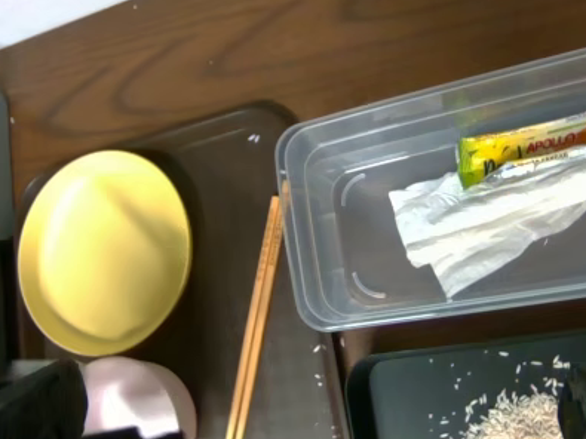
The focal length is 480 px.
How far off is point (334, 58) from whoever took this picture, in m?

0.42 m.

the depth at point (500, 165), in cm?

33 cm.

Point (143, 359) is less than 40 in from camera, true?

Yes.

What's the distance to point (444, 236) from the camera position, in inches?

14 in.

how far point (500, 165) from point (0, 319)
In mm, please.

469 mm.

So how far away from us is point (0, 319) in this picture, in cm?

47 cm.

